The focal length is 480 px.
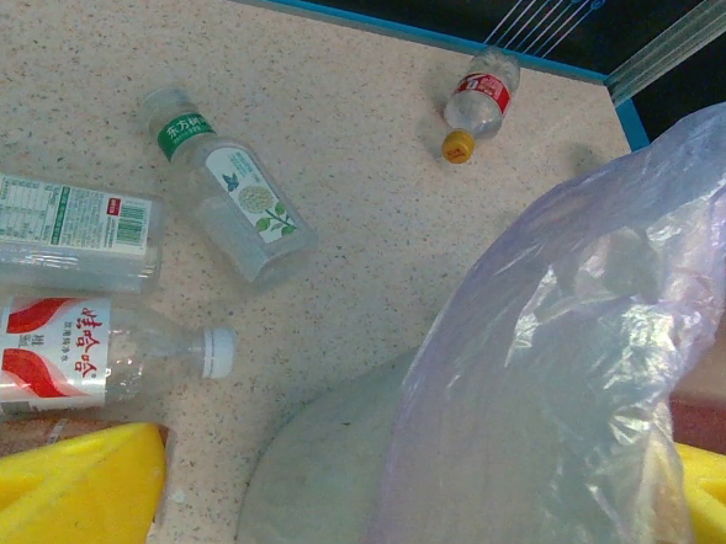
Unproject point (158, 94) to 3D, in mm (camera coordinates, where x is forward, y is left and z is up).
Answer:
(354, 152, 132)

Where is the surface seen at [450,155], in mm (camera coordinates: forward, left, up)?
(482, -88, 117)

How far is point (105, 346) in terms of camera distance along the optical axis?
25.5cm

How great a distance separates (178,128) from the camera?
340mm

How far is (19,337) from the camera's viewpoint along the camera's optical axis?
237 millimetres

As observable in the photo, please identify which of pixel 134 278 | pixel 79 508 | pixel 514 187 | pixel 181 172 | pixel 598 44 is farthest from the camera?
pixel 598 44

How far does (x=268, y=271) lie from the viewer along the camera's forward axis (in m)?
0.331

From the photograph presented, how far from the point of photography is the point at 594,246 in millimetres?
84

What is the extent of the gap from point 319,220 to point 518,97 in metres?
0.353

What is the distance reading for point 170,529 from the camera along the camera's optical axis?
11.43 inches

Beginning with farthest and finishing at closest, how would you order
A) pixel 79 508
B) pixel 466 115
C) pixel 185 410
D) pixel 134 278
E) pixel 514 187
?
pixel 514 187, pixel 466 115, pixel 185 410, pixel 134 278, pixel 79 508

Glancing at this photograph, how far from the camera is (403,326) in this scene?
41.6 cm

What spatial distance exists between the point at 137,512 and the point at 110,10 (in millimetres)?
434

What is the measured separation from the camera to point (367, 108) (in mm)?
484

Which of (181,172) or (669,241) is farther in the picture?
(181,172)

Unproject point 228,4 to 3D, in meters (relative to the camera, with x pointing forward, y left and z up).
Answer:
(0.449, 0.126, 0.252)

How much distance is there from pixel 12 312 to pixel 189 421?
4.92 inches

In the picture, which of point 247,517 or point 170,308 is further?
point 170,308

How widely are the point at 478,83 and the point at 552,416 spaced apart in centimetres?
47.8

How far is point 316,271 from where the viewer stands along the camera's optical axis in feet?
1.297

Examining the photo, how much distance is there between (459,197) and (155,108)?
11.64 inches

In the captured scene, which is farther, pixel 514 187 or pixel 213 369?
pixel 514 187
